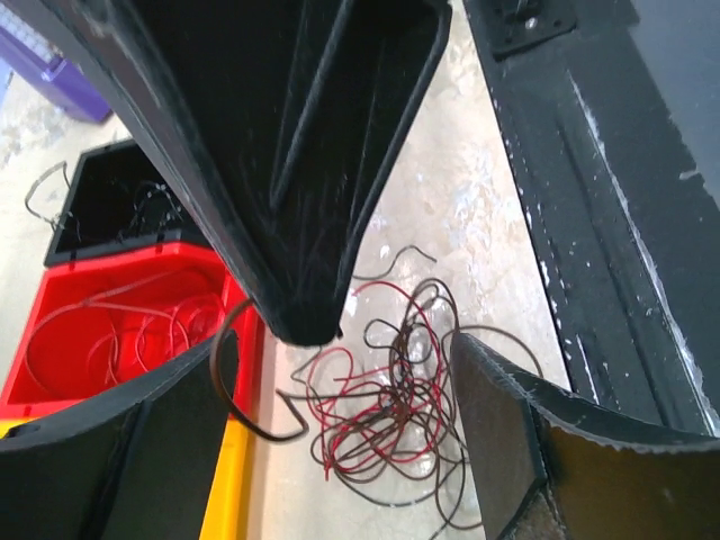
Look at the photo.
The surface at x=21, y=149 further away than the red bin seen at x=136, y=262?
Yes
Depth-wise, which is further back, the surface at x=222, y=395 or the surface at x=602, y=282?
The surface at x=602, y=282
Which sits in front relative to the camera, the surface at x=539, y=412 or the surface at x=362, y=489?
The surface at x=539, y=412
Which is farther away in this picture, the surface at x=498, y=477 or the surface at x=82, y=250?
The surface at x=82, y=250
